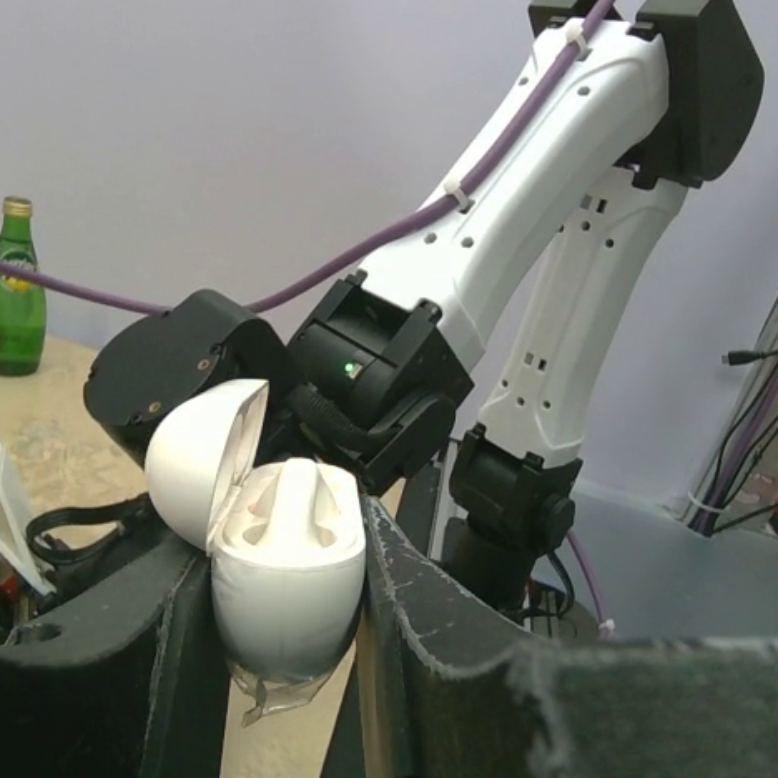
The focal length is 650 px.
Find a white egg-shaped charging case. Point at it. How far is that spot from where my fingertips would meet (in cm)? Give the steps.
Where the fingertips would meet: pixel (297, 511), depth ≈ 14.8 cm
White egg-shaped charging case: pixel (280, 524), depth ≈ 10.2 cm
Forward = object depth - fingertip depth = 10.2 - 14.8 = -4.6 cm
Right of the fingertips ≈ 0.0 cm
Down from the fingertips ≈ -0.5 cm
Total distance = √(forward² + right² + down²) = √((-4.6)² + 0.0² + (-0.5)²) = 4.6 cm
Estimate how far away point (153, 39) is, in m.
0.726
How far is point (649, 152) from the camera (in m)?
0.355
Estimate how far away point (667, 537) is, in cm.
69.9
